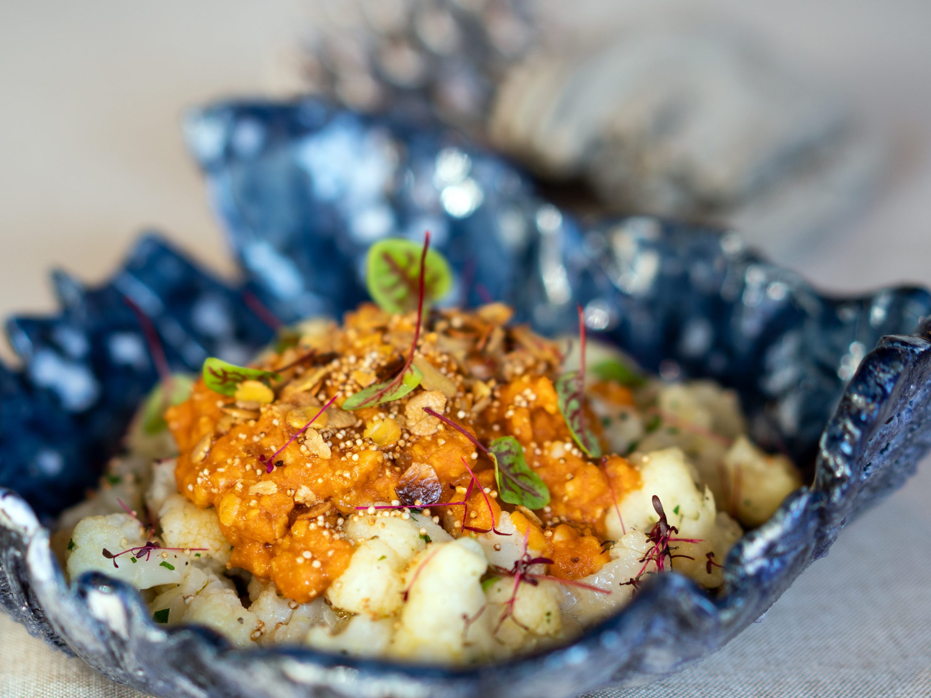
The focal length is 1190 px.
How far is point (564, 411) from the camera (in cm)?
19.6
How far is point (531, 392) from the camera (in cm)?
19.8
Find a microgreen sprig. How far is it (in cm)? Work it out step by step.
Location: (408, 367)
Opposite edges: (375, 405), (427, 232)
Size in pixels = √((427 − 375)² + (405 − 232)²) = 181 px
Actual size ≈ 2.9 cm
Depth = focal length × actual size / size in pixels = 1190 × 2.9 / 181 = 19.1 cm
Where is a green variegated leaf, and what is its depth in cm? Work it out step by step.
Location: (576, 412)
Opposite edges: (562, 374), (592, 457)
Size in pixels = √((592 − 562)² + (457 − 374)²) = 88 px
Actual size ≈ 1.5 cm
Depth = focal length × actual size / size in pixels = 1190 × 1.5 / 88 = 20.3 cm
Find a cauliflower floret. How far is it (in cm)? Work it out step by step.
Location: (679, 514)
Opposite edges: (639, 462), (721, 582)
Size in pixels = √((721 − 639)² + (582 − 462)²) = 145 px
Actual size ≈ 2.4 cm
Depth = focal length × actual size / size in pixels = 1190 × 2.4 / 145 = 19.7 cm
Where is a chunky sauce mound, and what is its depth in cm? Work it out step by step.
Location: (390, 443)
Opposite edges: (178, 462), (631, 402)
Size in pixels = √((631 − 178)² + (462 − 402)²) = 457 px
Actual size ≈ 7.3 cm
Depth = focal length × actual size / size in pixels = 1190 × 7.3 / 457 = 19.0 cm
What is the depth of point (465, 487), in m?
0.19
